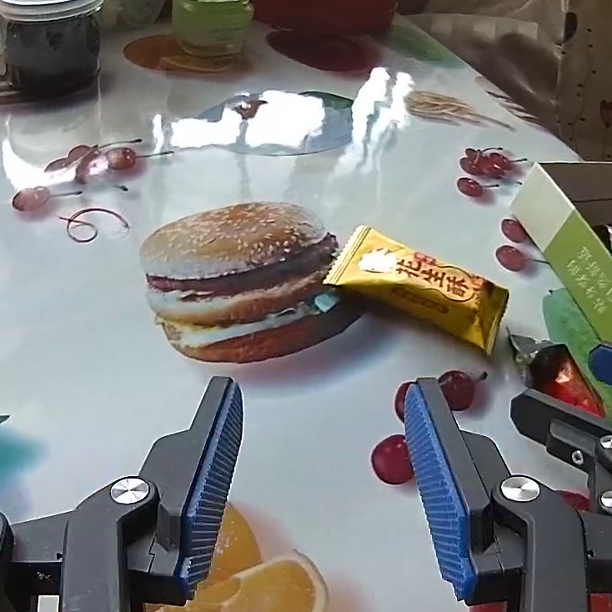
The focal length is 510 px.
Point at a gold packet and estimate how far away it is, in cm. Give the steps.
Position in the image: (419, 299)
Opposite edges: (341, 252), (501, 323)
Size in pixels = √((501 − 341)² + (323 − 252)²) = 175 px
True size ≈ 7.8 cm
Depth = focal length × true size / size in pixels = 510 × 7.8 / 175 = 22.7 cm
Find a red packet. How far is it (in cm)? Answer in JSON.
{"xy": [559, 373], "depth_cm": 19.7}
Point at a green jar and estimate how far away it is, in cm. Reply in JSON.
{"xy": [212, 6], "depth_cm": 31.7}
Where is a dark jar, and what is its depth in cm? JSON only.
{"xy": [49, 35], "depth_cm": 25.5}
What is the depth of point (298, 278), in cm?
22.2
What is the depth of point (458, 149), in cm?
33.0
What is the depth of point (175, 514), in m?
0.073
